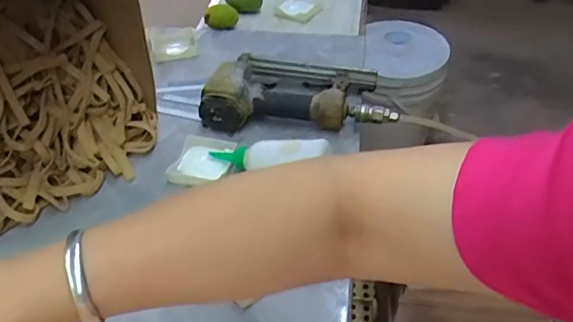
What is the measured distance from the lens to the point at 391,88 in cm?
133.7

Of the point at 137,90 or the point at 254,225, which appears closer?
the point at 254,225

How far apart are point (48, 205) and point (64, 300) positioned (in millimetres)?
358

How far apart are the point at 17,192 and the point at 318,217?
46.4cm

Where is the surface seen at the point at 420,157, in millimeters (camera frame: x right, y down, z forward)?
(70, -2, 272)

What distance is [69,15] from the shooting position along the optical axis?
62.2 centimetres

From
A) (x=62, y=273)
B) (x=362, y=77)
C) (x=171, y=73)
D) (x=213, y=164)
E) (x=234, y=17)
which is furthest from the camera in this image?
(x=234, y=17)

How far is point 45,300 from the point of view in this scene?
285 millimetres

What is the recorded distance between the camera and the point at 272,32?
3.013ft

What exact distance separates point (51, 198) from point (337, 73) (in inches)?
16.40

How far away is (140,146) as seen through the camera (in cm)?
68.3

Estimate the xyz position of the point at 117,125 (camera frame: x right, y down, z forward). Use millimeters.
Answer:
(-214, -45, 653)

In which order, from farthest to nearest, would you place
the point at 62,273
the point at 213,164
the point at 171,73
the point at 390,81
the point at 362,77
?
the point at 390,81 > the point at 171,73 > the point at 362,77 > the point at 213,164 > the point at 62,273

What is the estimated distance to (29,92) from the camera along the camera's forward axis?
1.959 ft

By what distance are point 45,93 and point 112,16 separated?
0.123 metres

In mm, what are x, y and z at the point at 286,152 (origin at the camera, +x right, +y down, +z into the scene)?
(1, -10, 595)

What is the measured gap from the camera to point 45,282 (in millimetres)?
289

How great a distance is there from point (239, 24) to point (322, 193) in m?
0.711

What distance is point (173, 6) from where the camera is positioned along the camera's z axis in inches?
45.78

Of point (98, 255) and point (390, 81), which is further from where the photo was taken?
point (390, 81)

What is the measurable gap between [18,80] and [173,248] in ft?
1.336

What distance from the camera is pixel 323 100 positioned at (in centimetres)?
68.6

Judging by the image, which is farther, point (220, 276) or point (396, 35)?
point (396, 35)
